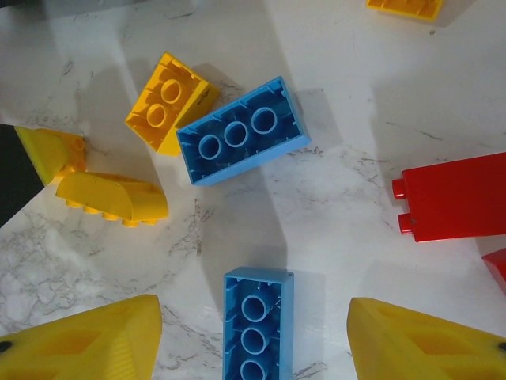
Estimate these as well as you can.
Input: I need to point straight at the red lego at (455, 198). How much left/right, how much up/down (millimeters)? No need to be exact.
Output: Right: 82 millimeters, up: 17 millimeters
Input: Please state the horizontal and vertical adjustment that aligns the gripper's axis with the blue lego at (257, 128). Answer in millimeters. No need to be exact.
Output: Right: 1 millimeter, up: 36 millimeters
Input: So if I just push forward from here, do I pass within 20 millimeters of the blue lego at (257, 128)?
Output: No
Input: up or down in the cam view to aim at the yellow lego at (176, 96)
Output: Up
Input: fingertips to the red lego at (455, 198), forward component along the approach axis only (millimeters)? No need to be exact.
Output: 45 millimeters
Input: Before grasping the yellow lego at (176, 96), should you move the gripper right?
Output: No
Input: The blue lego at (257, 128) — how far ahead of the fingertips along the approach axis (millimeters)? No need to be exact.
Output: 83 millimeters
